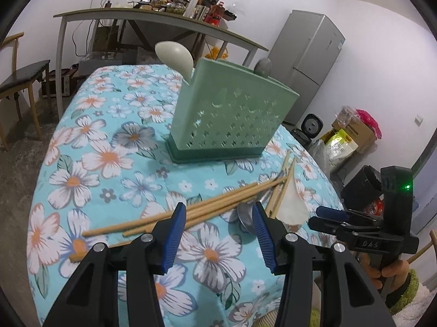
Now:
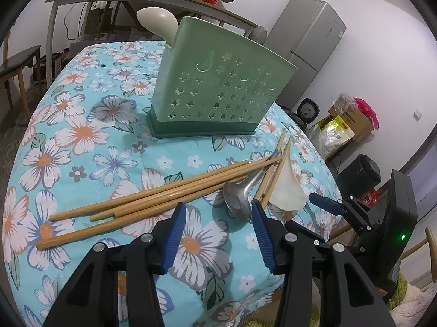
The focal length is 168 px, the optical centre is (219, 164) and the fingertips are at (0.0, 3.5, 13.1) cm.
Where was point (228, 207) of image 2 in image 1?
[242, 223]
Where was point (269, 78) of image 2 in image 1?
[274, 107]
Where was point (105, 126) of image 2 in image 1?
[128, 152]
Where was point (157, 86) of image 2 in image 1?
[176, 118]
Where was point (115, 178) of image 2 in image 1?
[143, 199]
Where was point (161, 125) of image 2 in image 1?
[181, 152]
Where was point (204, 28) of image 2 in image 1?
[218, 69]
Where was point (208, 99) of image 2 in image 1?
[222, 129]
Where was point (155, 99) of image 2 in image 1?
[175, 129]
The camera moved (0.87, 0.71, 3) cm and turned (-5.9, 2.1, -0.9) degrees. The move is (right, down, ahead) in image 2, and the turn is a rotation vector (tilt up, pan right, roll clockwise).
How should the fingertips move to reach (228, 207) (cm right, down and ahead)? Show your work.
Match in image 1: (242, 223)
Lens distortion: small
Corrected for the turn = (242, 223) rotated by (5.9, -2.1, 0.9) degrees = (234, 204)
Shift in x = 234 - 228 = 6 px, too small to triangulate
Depth ~ 14.5 cm
Right of the camera = (x - centre x) * depth / focal length = (228 - 219) * 14.5 / 168 = 0.8 cm
Down from the camera = (y - centre y) * depth / focal length = (207 - 164) * 14.5 / 168 = 3.7 cm
Offset = (right, down, depth) - fingertips = (0.8, 3.7, 14.5) - (0.0, 3.5, 13.1) = (0.8, 0.2, 1.4) cm
Would the fingertips close on that exact spot? maybe
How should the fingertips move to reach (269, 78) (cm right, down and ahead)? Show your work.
Match in image 1: (274, 107)
Lens distortion: too large to triangulate
Depth ~ 19.9 cm
Right of the camera ~ 6.7 cm
Down from the camera ~ -11.8 cm
Offset = (right, down, depth) - fingertips = (6.7, -11.8, 19.9) - (0.0, 3.5, 13.1) = (6.7, -15.3, 6.8) cm
Would the fingertips close on that exact spot? no
